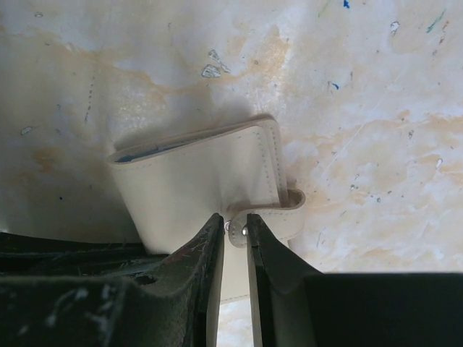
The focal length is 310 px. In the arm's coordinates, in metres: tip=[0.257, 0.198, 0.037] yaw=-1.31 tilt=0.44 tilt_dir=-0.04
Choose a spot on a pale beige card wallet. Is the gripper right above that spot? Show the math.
Pale beige card wallet: pixel (189, 176)
Where the gripper would land: (234, 211)
Error right in the image ≈ -0.021 m
Error up in the image ≈ 0.020 m
Image right, in the arm's axes = (cos(yaw), sin(yaw)) = (cos(-1.31), sin(-1.31)) = (0.258, -0.966)
Image up, in the arm's axes = (-sin(yaw), cos(yaw)) = (0.966, 0.258)
Move = error right · image right + error up · image up = -0.021 · (0.258, -0.966) + 0.020 · (0.966, 0.258) = (0.014, 0.025) m
Goal = tip + move = (0.257, 0.198) + (0.014, 0.025) = (0.271, 0.223) m
Distance to move = √(0.014² + 0.025²) = 0.029 m
Lined up (within 0.02 m)? 0.029 ≥ 0.02, so no
